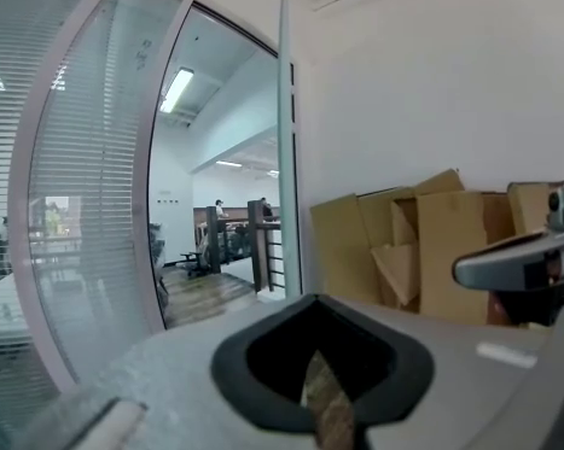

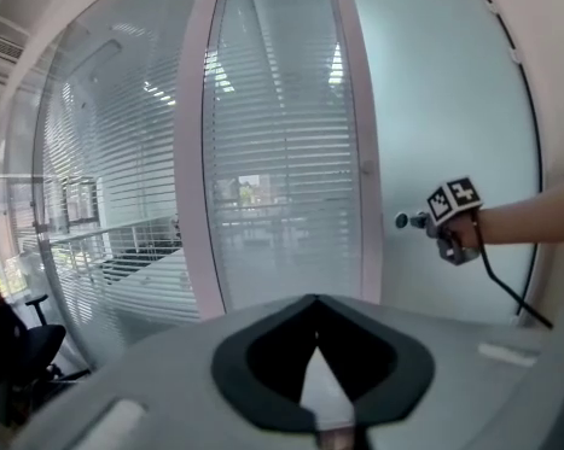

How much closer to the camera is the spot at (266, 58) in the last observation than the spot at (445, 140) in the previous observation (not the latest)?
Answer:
0.36 metres
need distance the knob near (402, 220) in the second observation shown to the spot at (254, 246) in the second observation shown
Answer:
0.38 metres
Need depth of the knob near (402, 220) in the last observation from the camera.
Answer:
0.40 metres
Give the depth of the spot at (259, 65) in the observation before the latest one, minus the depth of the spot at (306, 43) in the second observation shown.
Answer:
1.76 metres
